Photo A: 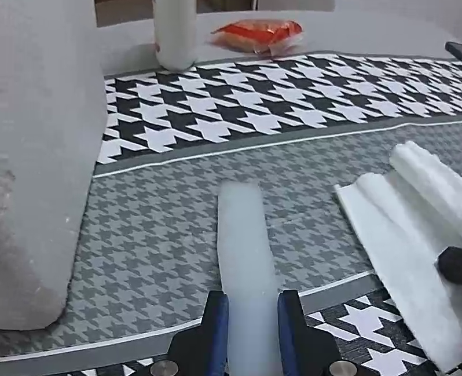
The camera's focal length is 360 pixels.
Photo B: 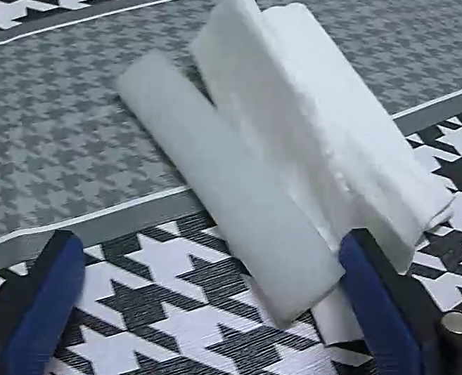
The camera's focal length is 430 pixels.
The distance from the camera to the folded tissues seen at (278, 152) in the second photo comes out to 0.137 meters.
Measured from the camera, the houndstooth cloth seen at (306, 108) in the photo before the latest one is 0.261 meters away.
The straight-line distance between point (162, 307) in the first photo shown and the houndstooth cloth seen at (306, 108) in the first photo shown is 0.183 meters.
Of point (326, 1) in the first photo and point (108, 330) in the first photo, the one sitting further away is point (326, 1) in the first photo.
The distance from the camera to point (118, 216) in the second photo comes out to 0.135 meters.
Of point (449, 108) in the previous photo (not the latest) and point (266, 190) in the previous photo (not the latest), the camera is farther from point (449, 108) in the previous photo (not the latest).
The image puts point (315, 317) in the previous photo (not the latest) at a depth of 0.142 meters.
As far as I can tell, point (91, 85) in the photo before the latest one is 0.197 meters from the camera.
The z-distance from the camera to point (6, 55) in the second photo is 0.170 meters.
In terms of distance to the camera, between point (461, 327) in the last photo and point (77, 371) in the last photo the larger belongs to point (77, 371) in the last photo.
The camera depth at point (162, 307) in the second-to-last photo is 0.145 meters.
